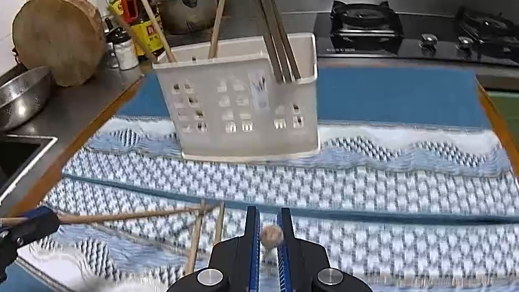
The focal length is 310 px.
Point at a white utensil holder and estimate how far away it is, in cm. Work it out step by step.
Location: (229, 110)
Edge pixels: (167, 105), (316, 93)
Size in the image = √((316 − 167)² + (105 − 93)²) = 149 px
Physical size ≈ 18.7 cm
Distance = focal length × physical size / size in the image = 310 × 18.7 / 149 = 38.9 cm
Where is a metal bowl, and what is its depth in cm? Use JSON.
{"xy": [8, 107], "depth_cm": 62.4}
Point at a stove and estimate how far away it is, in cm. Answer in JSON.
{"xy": [354, 29], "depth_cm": 82.9}
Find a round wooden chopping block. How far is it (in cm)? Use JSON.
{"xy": [56, 29], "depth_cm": 71.8}
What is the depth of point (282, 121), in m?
0.38
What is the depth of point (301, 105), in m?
0.37
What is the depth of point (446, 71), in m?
0.50
